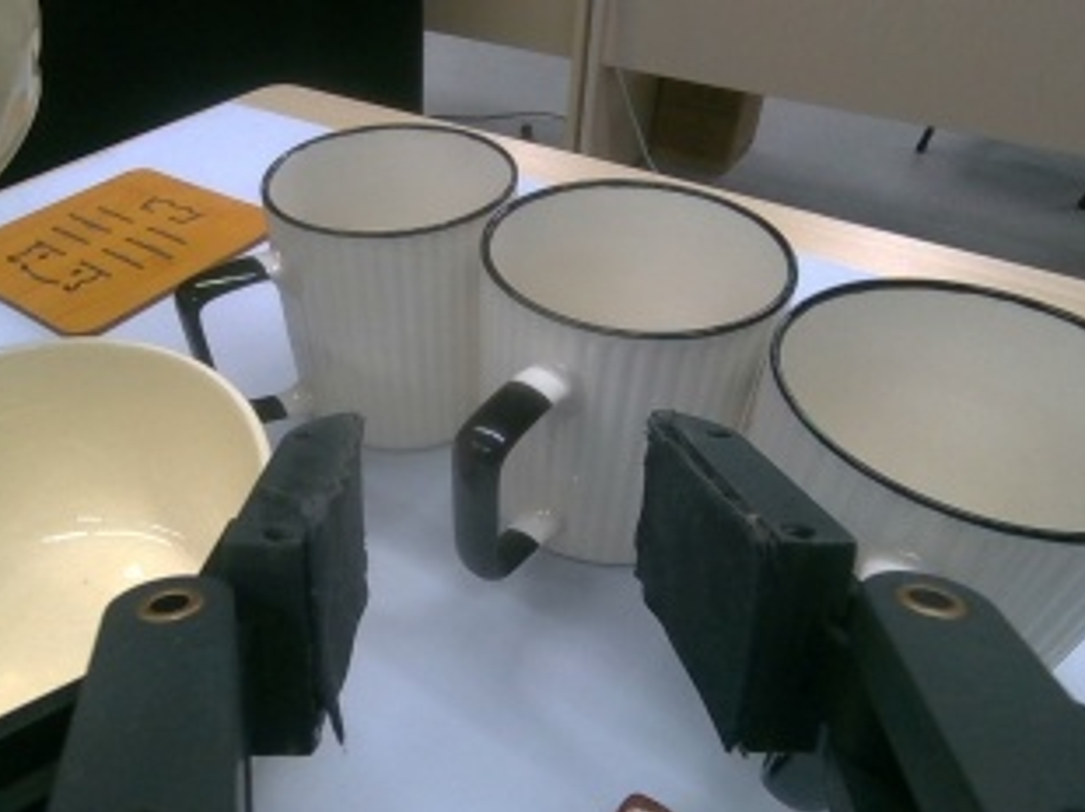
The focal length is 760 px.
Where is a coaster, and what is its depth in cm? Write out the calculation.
Position in the image: (89, 257)
Opposite edges: (3, 300), (234, 199)
Size in the image = sqrt((234 - 3)^2 + (300 - 199)^2) = 252 px
Actual size: about 14.1 cm
Depth = focal length * actual size / size in the image = 760 * 14.1 / 252 = 42.5 cm
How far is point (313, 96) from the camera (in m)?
0.655
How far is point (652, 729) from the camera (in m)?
0.208
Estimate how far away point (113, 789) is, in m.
0.048
